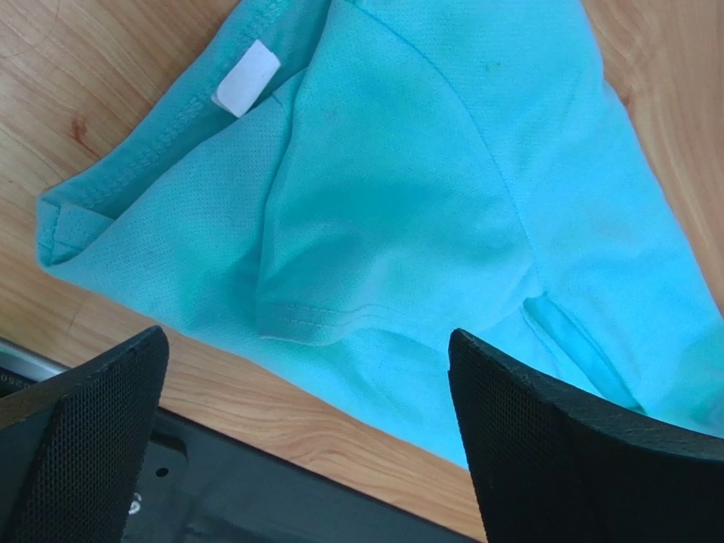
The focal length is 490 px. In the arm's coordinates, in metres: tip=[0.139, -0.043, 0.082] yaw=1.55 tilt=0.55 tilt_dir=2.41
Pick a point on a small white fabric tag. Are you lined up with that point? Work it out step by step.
Small white fabric tag: pixel (246, 80)
Spot straight below the gripper: (244, 245)
Gap right in the picture ≈ 0.005 m
Gap up in the picture ≈ 0.067 m
Picture right, in the arm's axes = (cos(yaw), sin(yaw)) = (cos(1.55), sin(1.55)) = (0.021, 1.000)
Picture up, in the arm's axes = (-sin(yaw), cos(yaw)) = (-1.000, 0.021)
Move = gap right × picture right + gap up × picture up = 0.005 × (0.021, 1.000) + 0.067 × (-1.000, 0.021) = (-0.067, 0.006) m
Target = tip + move = (0.139, -0.043) + (-0.067, 0.006) = (0.072, -0.037) m
Length of the move = √((-0.067)² + 0.006²) = 0.067 m
Lined up (within 0.02 m)? 0.067 ≥ 0.02, so no
